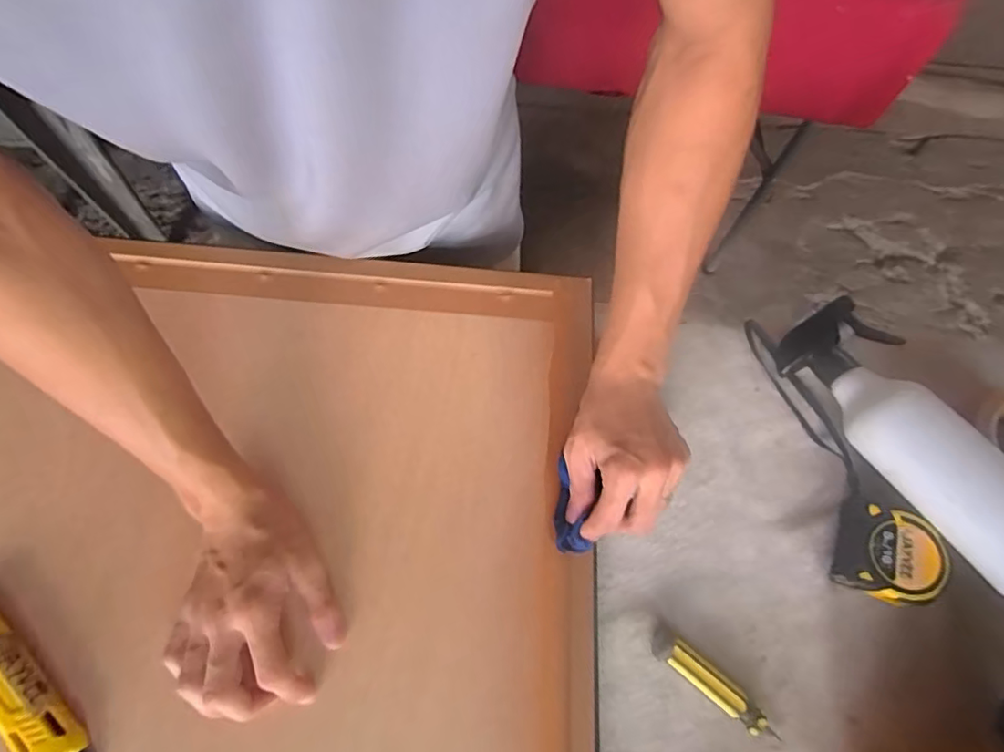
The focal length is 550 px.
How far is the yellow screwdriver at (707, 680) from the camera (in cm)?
38.3
